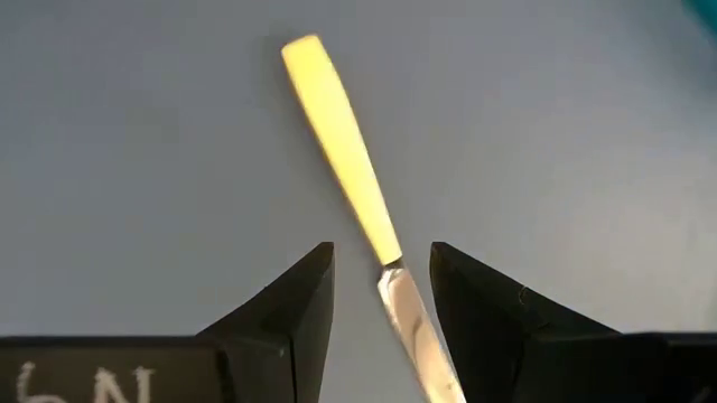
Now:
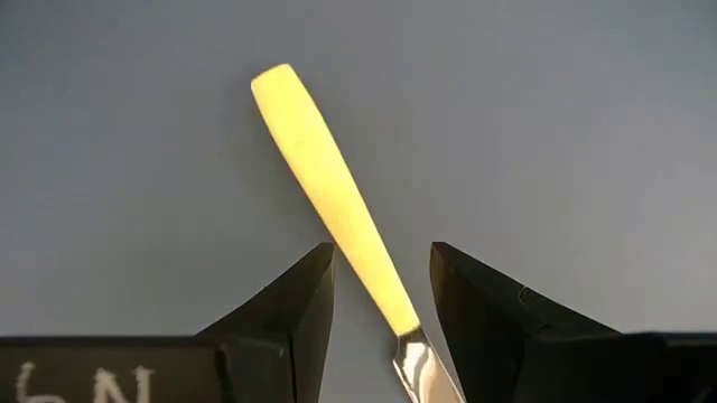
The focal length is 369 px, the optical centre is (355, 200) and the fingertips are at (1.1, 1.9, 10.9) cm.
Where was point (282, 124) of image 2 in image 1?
[312, 102]
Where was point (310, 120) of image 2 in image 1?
[337, 101]
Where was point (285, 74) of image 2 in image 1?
[313, 47]
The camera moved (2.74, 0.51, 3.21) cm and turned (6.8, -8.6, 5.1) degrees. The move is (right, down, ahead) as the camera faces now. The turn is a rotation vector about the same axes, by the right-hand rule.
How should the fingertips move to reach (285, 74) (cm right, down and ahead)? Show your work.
Same point in image 1: (313, 47)
Lens distortion: small
Corrected for the turn = (313, 47) rotated by (-6.8, 8.6, -5.1) degrees = (358, 99)
Shift in x = 358 - 285 = 73 px
Pixels from centre = 358 - 355 = 3 px
Depth = (focal length * move right - pixels from centre * move ahead) / shift = (369 * 2.74 - 3 * 3.21) / 73 = (1011.06 - 9.63) / 73 = 1001.43 / 73 = 13.7 cm
Right of the camera = (x - centre x) * depth / focal length = (285 - 355) * 13.7 / 369 = -2.6 cm
Down from the camera = (y - centre y) * depth / focal length = (74 - 200) * 13.7 / 369 = -4.7 cm
From the fingertips = (right, down, depth) - fingertips = (-2.6, -4.7, 13.7) - (1.1, 1.9, 10.9) = (-3.7, -6.6, 2.8) cm
If I closed now, would that point be between the fingertips? no
